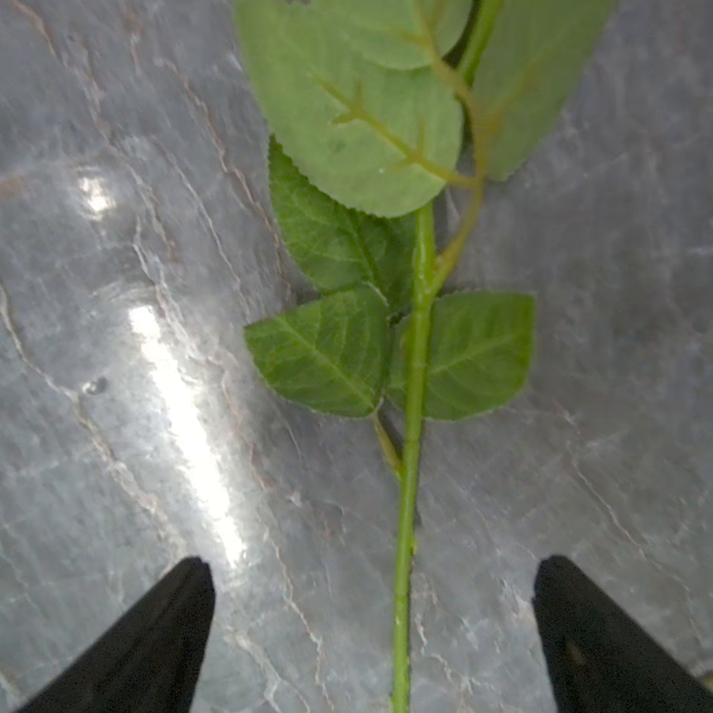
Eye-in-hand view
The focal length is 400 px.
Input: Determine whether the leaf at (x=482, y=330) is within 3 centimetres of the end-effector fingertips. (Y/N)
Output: N
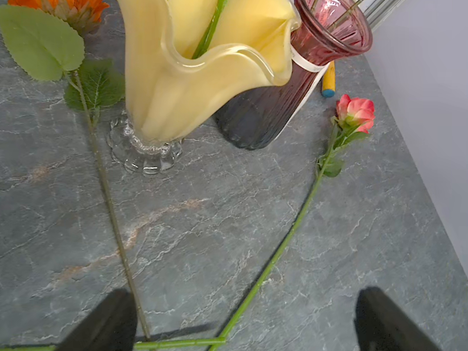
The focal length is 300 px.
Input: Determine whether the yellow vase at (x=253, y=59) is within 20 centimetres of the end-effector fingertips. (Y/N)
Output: Y
